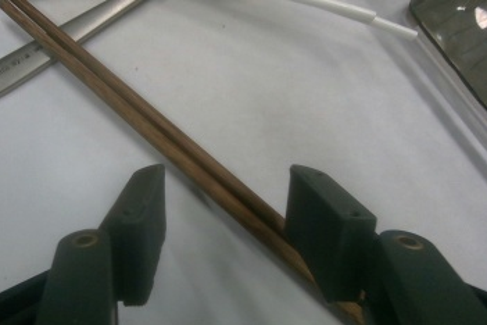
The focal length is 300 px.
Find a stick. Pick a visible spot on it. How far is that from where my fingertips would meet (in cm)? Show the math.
Where the fingertips would meet: at (223, 184), depth ≈ 11.2 cm
Stick: at (233, 196), depth ≈ 12.1 cm
Forward = object depth − fingertip depth = 12.1 − 11.2 = 0.9 cm
Right of the fingertips ≈ 0.5 cm
Down from the fingertips ≈ 0.5 cm
Total distance = √(forward² + right² + down²) = √(0.9² + 0.5² + 0.5²) = 1.1 cm
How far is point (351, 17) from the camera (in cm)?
13.9
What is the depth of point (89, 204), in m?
0.116
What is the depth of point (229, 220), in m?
0.123
